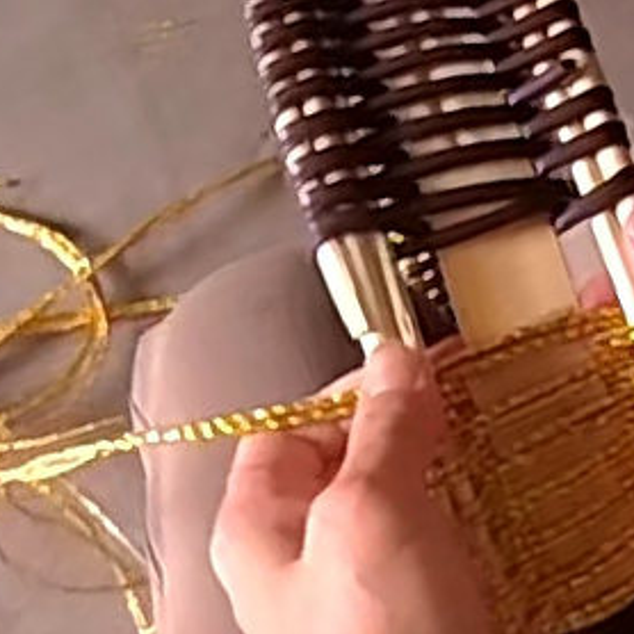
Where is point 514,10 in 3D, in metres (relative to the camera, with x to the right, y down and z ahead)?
(0.061, -0.096, 0.400)

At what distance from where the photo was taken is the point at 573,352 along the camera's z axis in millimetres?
353

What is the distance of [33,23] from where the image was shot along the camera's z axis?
113.6cm

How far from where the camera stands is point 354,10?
405 mm

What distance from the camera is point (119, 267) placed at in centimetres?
101.5

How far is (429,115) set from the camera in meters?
0.385

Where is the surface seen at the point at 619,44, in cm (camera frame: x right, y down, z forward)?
(25.6, -23.1, 108.0)

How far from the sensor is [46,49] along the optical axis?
1124 millimetres

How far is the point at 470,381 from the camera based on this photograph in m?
0.350

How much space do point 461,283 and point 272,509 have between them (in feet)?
0.276

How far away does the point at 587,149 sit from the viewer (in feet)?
1.220

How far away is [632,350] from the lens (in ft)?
1.163

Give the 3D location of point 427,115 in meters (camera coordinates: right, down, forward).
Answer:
(0.033, -0.060, 0.384)
